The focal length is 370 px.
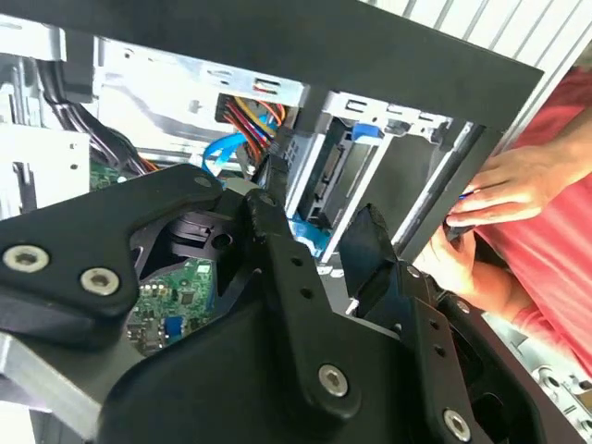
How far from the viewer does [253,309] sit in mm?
79

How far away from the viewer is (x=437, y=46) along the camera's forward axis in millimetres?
166

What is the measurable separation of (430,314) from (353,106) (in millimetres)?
115

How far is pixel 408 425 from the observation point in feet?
0.224

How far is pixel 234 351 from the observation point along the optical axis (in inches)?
2.66

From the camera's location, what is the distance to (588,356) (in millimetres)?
642

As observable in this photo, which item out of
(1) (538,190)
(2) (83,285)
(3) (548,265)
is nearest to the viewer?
(2) (83,285)

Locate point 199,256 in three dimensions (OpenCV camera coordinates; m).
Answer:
(-0.029, 0.011, 0.113)

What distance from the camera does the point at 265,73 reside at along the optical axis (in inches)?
5.87

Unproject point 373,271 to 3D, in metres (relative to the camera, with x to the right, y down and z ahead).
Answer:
(0.028, 0.018, 0.132)

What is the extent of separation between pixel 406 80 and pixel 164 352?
0.525ft

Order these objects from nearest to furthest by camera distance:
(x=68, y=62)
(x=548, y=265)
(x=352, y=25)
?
(x=68, y=62)
(x=352, y=25)
(x=548, y=265)

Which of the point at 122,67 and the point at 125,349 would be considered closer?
the point at 125,349

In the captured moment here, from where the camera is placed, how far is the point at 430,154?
0.844 ft

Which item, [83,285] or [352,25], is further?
[352,25]

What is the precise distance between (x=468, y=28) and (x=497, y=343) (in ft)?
1.196

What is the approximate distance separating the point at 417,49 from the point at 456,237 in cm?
43.6

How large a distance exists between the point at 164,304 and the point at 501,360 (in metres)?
0.425

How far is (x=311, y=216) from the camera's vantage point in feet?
0.788

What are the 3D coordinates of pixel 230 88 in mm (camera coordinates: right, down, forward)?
(-26, -55, 153)

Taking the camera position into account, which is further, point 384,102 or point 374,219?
point 384,102

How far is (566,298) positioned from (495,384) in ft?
2.235

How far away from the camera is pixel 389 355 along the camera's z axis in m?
0.083
